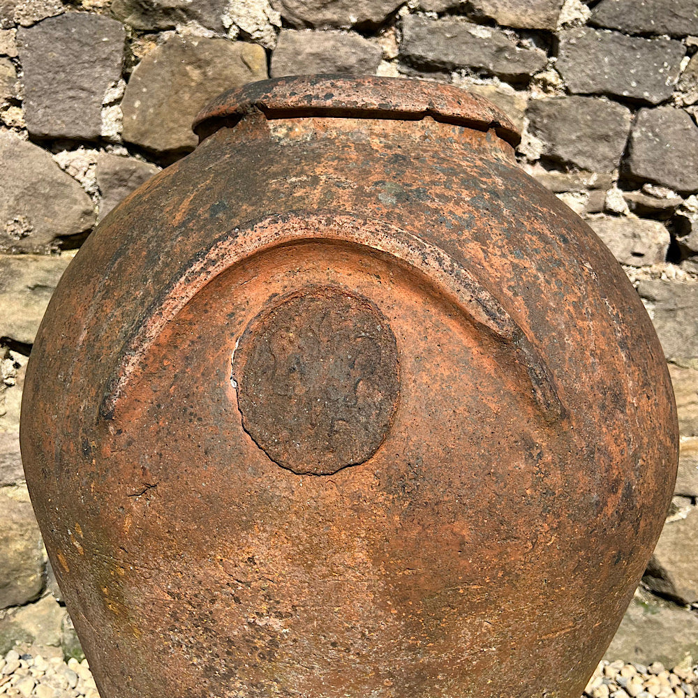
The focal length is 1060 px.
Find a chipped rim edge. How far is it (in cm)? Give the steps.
Location: (354, 102)
Edges: (200, 111), (516, 128)
Apparent span = sqrt((516 - 200)^2 + (128 - 111)^2) = 316 px
Real span ≈ 28.7 cm
Depth = focal length * real span / apparent span = 1060 * 28.7 / 316 = 96.3 cm
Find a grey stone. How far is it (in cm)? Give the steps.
Location: (465, 48)
Edges: (403, 35), (545, 63)
Apparent span = sqrt((545 - 403)^2 + (63 - 35)^2) = 145 px
Real span ≈ 18.3 cm
Depth = focal length * real span / apparent span = 1060 * 18.3 / 145 = 133.8 cm
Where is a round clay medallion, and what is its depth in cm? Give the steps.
Location: (317, 380)
Edges: (312, 473), (322, 286)
Apparent span = sqrt((322 - 312)^2 + (473 - 286)^2) = 187 px
Real span ≈ 15.0 cm
Depth = focal length * real span / apparent span = 1060 * 15.0 / 187 = 85.0 cm
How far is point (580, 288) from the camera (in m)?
0.916
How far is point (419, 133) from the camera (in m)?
0.961
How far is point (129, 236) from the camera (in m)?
0.940
